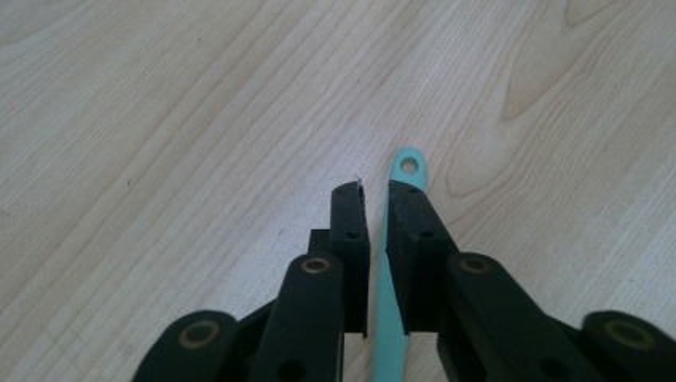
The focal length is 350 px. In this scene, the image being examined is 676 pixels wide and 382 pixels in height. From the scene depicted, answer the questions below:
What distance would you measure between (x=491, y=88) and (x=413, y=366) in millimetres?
127

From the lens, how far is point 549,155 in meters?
0.151

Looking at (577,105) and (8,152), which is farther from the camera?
(8,152)

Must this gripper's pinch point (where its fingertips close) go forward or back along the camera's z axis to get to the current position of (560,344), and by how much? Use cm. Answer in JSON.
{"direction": "back", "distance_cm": 6.3}

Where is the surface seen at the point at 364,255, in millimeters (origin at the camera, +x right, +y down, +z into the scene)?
(6, 15, 78)

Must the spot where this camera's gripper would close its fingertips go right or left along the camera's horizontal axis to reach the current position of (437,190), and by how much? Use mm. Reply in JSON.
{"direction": "right", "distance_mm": 34}

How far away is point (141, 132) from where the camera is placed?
0.170 m

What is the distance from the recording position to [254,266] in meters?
0.154

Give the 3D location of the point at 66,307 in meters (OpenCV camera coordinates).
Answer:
(-0.126, 0.054, 0.158)

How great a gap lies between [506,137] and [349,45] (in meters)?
0.085

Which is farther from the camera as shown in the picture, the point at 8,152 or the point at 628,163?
the point at 8,152

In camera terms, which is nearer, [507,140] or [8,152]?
[507,140]

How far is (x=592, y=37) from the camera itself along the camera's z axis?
0.158 m

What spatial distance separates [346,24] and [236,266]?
12.7 cm

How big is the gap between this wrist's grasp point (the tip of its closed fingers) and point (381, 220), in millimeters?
36

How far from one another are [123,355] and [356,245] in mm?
138

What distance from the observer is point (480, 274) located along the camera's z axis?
6.8cm

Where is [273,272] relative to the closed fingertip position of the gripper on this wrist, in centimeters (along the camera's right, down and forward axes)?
(-3.8, 2.9, 3.9)

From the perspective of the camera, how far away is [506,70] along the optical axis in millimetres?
159

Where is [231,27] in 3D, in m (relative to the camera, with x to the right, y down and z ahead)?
(-0.054, -0.084, 0.176)

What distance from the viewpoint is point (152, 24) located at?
0.181 metres

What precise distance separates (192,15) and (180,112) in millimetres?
54

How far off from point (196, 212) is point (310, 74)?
3.35 inches

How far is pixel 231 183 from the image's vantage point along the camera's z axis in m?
0.161

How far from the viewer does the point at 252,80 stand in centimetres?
17.0
